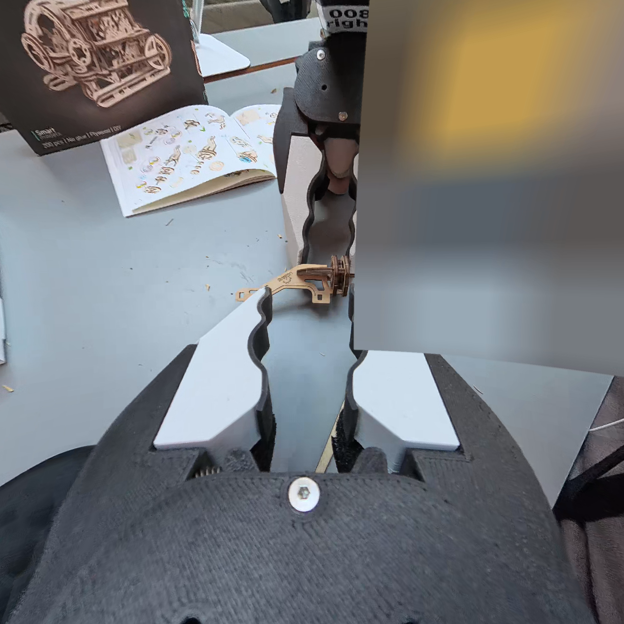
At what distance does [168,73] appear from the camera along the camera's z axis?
293mm

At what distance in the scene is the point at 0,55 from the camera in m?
0.218

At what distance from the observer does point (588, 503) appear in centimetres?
15.4

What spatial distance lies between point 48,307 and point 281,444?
195 millimetres

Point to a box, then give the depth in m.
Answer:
[91,67], 0.254 m

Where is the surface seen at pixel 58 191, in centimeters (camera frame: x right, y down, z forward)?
(-24.4, -11.6, 25.2)

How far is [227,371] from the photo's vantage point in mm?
82

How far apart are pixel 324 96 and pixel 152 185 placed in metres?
0.184

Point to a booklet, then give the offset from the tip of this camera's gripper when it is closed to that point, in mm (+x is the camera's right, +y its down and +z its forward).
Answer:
(189, 155), offset (-127, -148, 120)

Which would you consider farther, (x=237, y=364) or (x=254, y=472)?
(x=237, y=364)

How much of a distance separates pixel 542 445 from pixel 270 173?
0.323 metres

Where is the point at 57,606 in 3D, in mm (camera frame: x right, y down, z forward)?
(-37, 43, 38)

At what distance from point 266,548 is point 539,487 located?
56 millimetres

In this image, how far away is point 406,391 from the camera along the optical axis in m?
0.075

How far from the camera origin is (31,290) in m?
0.197

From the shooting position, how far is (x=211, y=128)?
0.294 meters

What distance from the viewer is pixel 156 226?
0.239 meters

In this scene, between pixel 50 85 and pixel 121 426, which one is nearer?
pixel 121 426

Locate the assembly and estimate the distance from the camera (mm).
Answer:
(304, 282), 193 mm

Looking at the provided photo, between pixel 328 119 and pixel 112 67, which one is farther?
pixel 112 67
